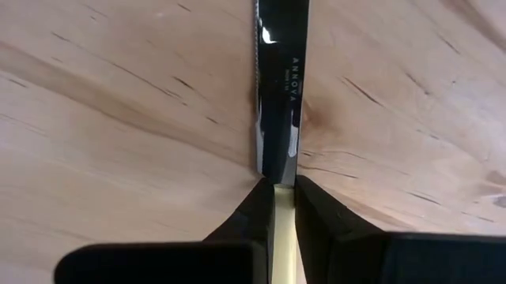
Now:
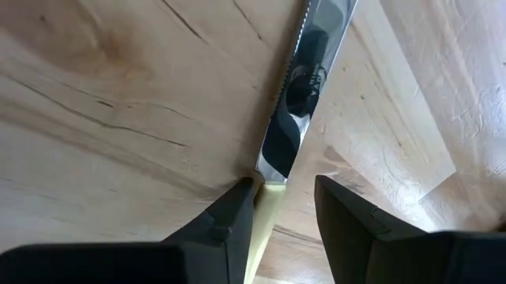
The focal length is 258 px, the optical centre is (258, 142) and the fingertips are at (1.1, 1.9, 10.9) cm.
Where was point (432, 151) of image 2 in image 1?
out of view
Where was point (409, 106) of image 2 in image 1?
out of view
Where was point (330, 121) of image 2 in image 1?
[495, 149]
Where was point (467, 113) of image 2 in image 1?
out of view
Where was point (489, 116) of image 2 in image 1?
out of view
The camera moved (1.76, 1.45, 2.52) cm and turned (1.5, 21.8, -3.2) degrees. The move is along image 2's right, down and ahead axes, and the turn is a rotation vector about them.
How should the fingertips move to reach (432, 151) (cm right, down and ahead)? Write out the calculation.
Same point in image 1: out of view, so can't triangulate
Estimated depth ~ 11.7 cm
Right of the camera = (x - centre x) * depth / focal length = (432 - 258) * 11.7 / 258 = 7.9 cm
Down from the camera = (y - centre y) * depth / focal length = (151 - 142) * 11.7 / 258 = 0.4 cm
Offset = (right, down, depth) - fingertips = (7.9, 0.4, 11.7) - (1.1, 1.9, 10.9) = (6.8, -1.5, 0.8) cm
Between the fingers? no
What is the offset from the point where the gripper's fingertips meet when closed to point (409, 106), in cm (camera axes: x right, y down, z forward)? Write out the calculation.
Same point in image 1: out of view, so can't triangulate
Estimated depth ~ 9.3 cm
Right of the camera = (x - centre x) * depth / focal length = (409 - 258) * 9.3 / 258 = 5.4 cm
Down from the camera = (y - centre y) * depth / focal length = (106 - 142) * 9.3 / 258 = -1.3 cm
Offset = (right, down, depth) - fingertips = (5.4, -1.3, 9.3) - (1.1, 1.9, 10.9) = (4.3, -3.2, -1.6) cm
Between the fingers? no
